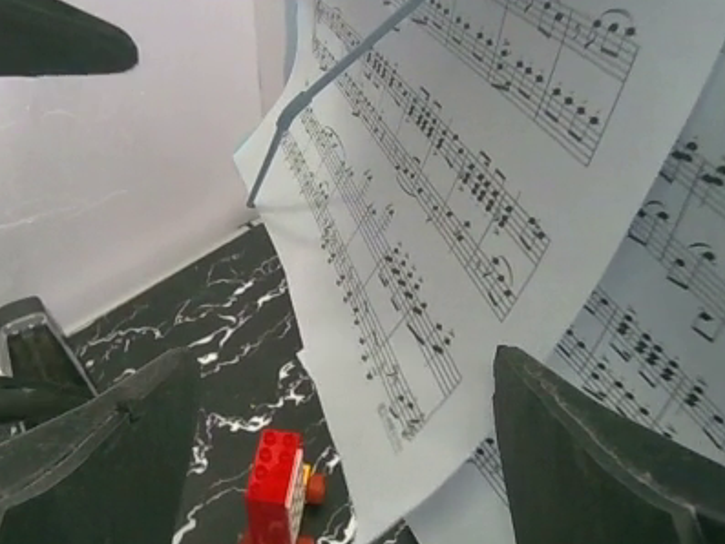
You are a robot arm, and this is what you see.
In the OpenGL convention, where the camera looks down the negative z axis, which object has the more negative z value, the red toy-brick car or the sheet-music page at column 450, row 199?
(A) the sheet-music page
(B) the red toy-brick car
B

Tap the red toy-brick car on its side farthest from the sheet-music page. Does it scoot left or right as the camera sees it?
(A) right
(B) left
A

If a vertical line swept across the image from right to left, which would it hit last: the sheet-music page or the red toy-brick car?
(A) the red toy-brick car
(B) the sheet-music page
A

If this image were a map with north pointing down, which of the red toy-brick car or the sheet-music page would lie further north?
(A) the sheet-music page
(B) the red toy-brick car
B

